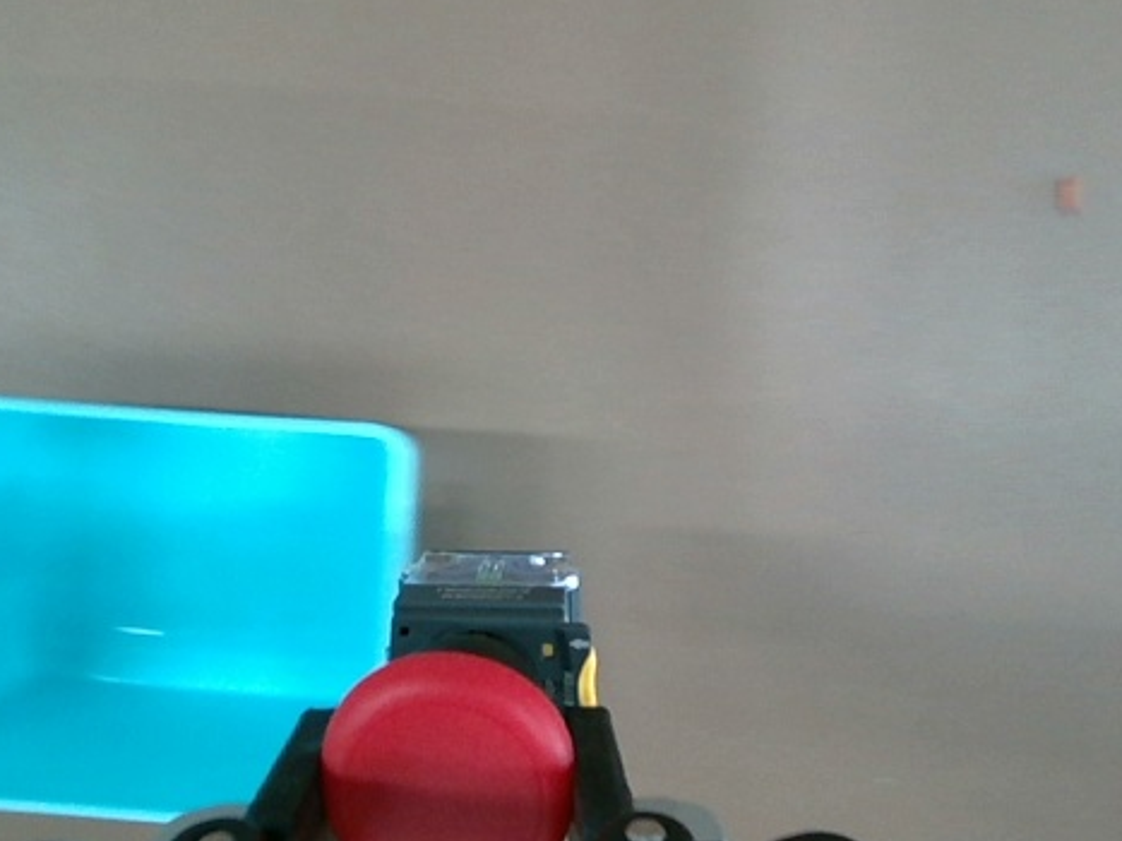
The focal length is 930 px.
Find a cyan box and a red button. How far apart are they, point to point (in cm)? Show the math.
Cyan box: pixel (104, 601), depth ≈ 30.6 cm
Red button: pixel (445, 758), depth ≈ 13.2 cm
Gap across the image ≈ 12.6 cm
Depth gap = 30.6 - 13.2 = 17.4 cm
Total distance = sqrt(gap across the image^2 + depth gap^2) = sqrt(12.6^2 + 17.4^2) = 21.5 cm
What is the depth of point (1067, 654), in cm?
30.1
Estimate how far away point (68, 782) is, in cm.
25.2
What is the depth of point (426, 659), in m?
0.136
